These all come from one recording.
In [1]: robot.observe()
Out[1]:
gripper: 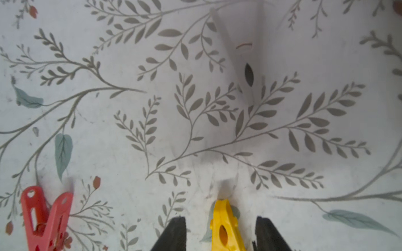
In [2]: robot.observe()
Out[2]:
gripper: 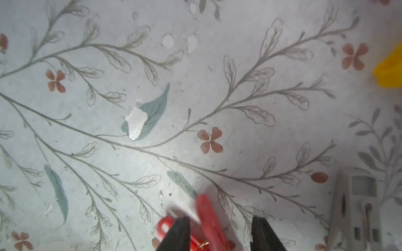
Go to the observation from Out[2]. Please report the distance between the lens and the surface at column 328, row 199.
The depth of the surface at column 328, row 199 is 95 mm.
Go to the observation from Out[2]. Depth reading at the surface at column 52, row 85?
The surface at column 52, row 85 lies at roughly 112 mm from the camera.
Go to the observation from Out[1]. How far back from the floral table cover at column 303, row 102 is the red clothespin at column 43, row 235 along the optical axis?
Along the optical axis, the red clothespin at column 43, row 235 lies beyond the floral table cover at column 303, row 102 by 34 mm.
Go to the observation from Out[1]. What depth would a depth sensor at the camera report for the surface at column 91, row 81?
The photo places the surface at column 91, row 81 at a depth of 137 mm.
